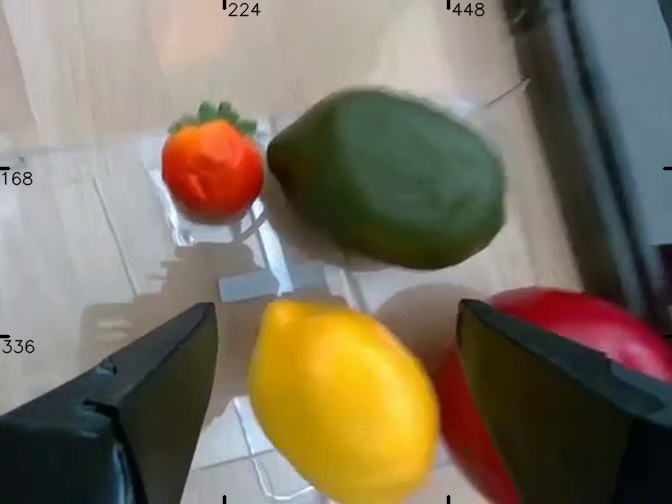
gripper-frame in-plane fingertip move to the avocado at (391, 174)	Right by 2 cm, up by 3 cm
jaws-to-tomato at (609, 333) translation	Right by 7 cm, down by 0 cm, forward by 0 cm
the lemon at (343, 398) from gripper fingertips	2 cm
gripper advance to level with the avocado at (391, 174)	3 cm
